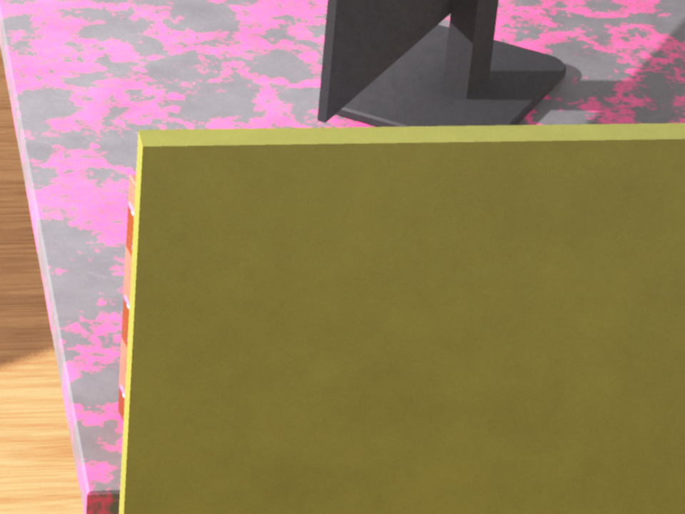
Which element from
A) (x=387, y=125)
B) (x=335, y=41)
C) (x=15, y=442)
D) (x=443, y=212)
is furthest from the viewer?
(x=15, y=442)

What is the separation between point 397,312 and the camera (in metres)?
1.60

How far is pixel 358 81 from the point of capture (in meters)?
2.31

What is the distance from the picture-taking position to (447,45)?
2.49 m

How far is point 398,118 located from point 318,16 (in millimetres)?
240

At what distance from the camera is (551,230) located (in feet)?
5.22

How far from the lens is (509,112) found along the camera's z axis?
2.49m

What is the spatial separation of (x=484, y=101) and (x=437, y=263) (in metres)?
0.94

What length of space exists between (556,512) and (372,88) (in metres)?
0.88

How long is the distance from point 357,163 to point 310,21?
112.4cm

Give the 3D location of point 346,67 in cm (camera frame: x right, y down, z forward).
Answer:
(0.3, -15.9, 227.9)

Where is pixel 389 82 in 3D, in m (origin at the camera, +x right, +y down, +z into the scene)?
(0.044, -0.163, 2.527)

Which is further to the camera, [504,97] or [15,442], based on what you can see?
[15,442]

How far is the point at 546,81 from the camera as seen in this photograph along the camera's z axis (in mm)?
2557

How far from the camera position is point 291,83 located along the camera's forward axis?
2.53m

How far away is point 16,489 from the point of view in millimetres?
3257

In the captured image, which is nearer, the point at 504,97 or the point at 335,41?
the point at 335,41

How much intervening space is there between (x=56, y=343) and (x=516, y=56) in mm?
665

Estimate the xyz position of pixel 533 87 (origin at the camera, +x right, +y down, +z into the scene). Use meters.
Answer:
(0.179, -0.159, 2.543)

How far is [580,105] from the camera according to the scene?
254.2cm

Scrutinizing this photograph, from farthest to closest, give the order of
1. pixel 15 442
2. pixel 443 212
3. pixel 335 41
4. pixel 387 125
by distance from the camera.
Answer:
pixel 15 442
pixel 387 125
pixel 335 41
pixel 443 212
